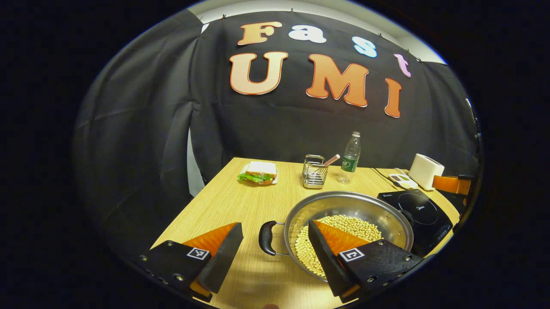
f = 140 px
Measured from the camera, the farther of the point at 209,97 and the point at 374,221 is the point at 209,97.
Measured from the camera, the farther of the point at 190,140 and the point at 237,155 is the point at 237,155.
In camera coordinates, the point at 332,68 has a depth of 547 millimeters.
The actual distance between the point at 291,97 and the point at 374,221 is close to 692 millimeters.
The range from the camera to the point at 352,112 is 648 millimeters.
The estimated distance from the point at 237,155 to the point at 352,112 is 739 millimeters.
